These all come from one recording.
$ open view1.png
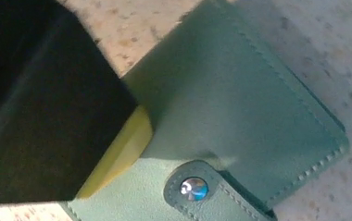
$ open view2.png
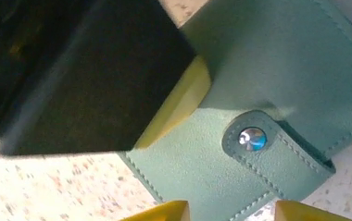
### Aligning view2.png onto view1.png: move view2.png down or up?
down

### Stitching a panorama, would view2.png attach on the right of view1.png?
no

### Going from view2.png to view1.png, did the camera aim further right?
yes

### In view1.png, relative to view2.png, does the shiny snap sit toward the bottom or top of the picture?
bottom

